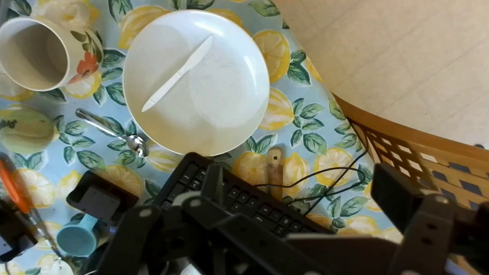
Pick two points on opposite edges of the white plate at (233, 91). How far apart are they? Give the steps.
Actual size ≈ 21.5 cm
Edge pixels: (122, 78), (269, 87)
Apparent size = sqrt((269 - 122)^2 + (87 - 78)^2) = 147 px
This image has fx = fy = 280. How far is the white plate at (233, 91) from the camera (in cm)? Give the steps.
Depth = focal length * actual size / apparent size = 280 * 21.5 / 147 = 41.0 cm
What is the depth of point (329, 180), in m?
0.513
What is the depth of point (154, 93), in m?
0.429
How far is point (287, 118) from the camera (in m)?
0.469
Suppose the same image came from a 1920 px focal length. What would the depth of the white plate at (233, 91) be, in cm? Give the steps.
Depth = focal length * actual size / apparent size = 1920 * 21.5 / 147 = 280.8 cm
